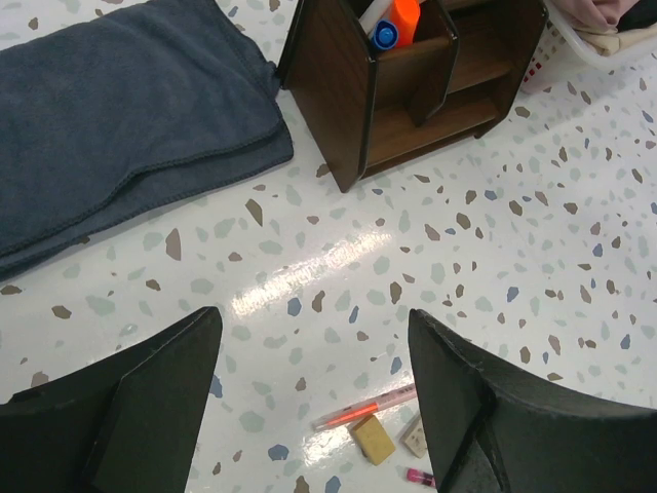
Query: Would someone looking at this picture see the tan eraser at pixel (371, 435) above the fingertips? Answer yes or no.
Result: no
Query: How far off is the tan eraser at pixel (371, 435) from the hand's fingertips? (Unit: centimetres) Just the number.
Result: 21.5
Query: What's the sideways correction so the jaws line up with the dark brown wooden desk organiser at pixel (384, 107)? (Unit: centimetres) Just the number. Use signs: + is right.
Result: 5.5
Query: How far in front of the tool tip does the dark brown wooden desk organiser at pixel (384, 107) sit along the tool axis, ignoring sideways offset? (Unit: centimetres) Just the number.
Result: 25.7
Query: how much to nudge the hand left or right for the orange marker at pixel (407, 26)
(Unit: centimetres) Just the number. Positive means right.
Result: 5.9
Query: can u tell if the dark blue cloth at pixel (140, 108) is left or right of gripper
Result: left
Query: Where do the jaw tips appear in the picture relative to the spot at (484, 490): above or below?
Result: above
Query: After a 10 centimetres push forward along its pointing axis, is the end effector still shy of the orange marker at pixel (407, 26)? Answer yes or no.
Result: yes
